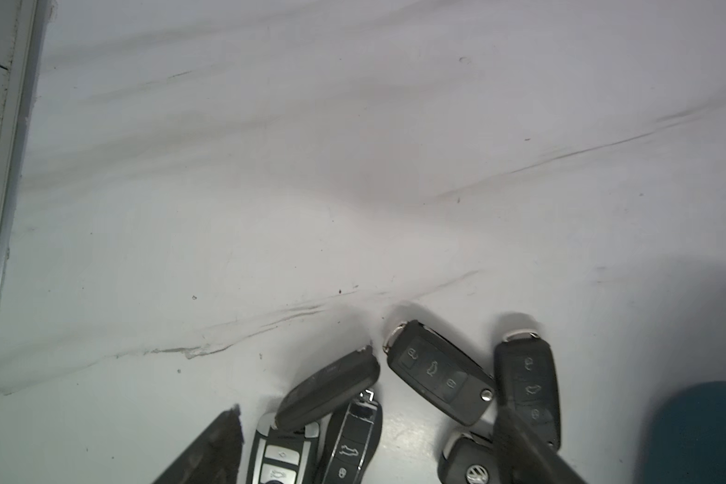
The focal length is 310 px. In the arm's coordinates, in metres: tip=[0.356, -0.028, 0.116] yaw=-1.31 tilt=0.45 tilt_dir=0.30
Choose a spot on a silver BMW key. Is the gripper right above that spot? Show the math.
Silver BMW key: pixel (279, 466)
Where the gripper would land: (358, 326)
Gap right in the image ≈ -0.048 m
Gap up in the image ≈ -0.075 m
Image right, in the arm's axes = (cos(yaw), sin(yaw)) = (cos(-1.31), sin(-1.31)) = (0.258, -0.966)
Image up, in the arm's axes = (-sin(yaw), cos(yaw)) = (0.966, 0.258)
Move = gap right × image right + gap up × image up = -0.048 × (0.258, -0.966) + (-0.075) × (0.966, 0.258) = (-0.085, 0.027) m
New position = tip + move = (0.356, -0.028) + (-0.085, 0.027) = (0.271, -0.001) m
Distance to move = √((-0.085)² + 0.027²) = 0.089 m
Lined up (within 0.02 m)? 0.089 ≥ 0.02, so no
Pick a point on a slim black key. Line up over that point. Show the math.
Slim black key: pixel (349, 453)
Where the gripper would land: (358, 326)
Gap right in the image ≈ -0.006 m
Gap up in the image ≈ -0.066 m
Image right, in the arm's axes = (cos(yaw), sin(yaw)) = (cos(-1.31), sin(-1.31)) = (0.258, -0.966)
Image up, in the arm's axes = (-sin(yaw), cos(yaw)) = (0.966, 0.258)
Move = gap right × image right + gap up × image up = -0.006 × (0.258, -0.966) + (-0.066) × (0.966, 0.258) = (-0.065, -0.011) m
New position = tip + move = (0.356, -0.028) + (-0.065, -0.011) = (0.291, -0.039) m
Distance to move = √((-0.065)² + (-0.011)²) = 0.066 m
Lined up already (within 0.02 m)? 0.066 ≥ 0.02, so no
